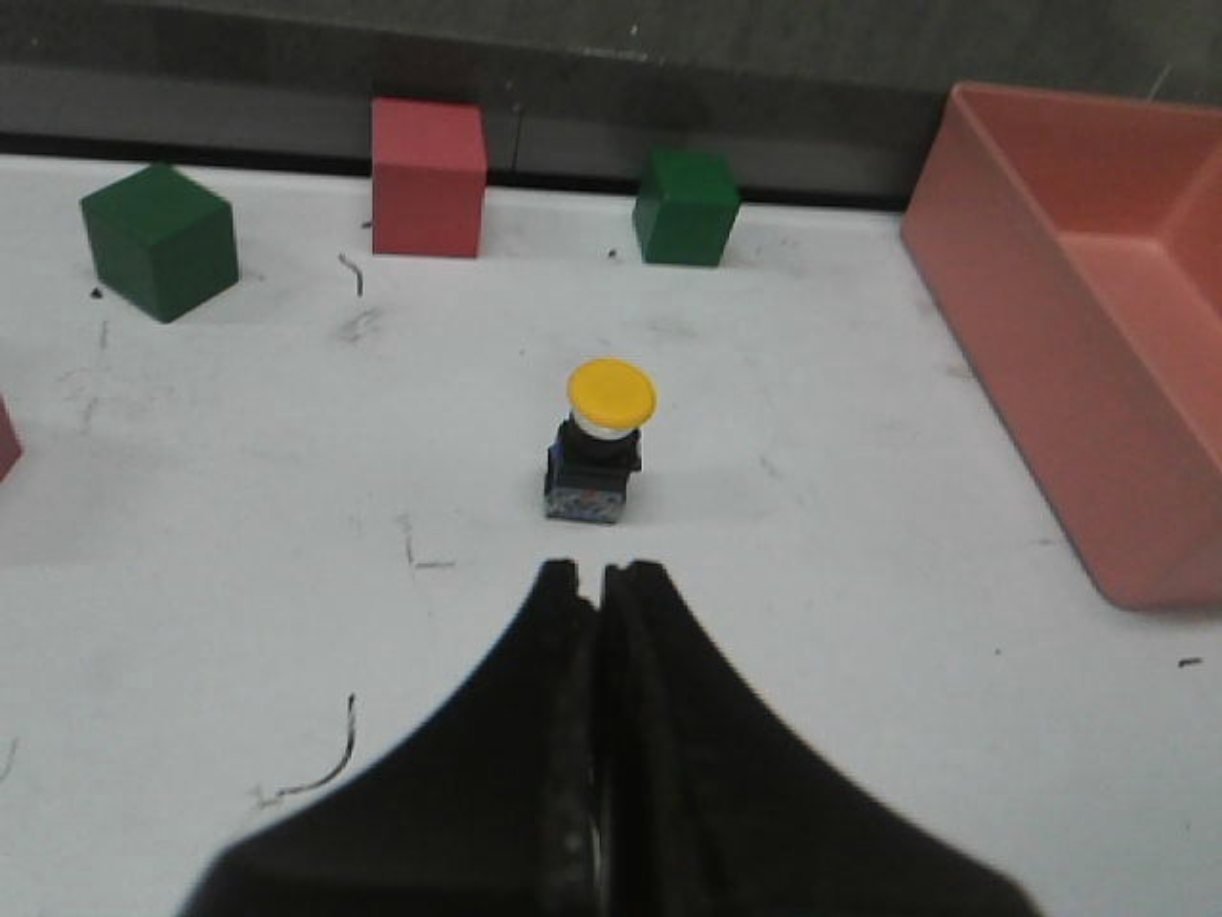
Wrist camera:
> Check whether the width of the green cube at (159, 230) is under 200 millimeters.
Yes.
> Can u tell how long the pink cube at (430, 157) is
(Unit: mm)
~83 millimeters.
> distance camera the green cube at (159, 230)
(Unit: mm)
~439 millimeters.
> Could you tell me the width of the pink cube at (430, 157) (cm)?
~5.8 centimeters.
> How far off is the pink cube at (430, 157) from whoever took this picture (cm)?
~49.6 centimeters.
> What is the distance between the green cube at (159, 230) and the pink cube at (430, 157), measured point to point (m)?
~0.138 meters.
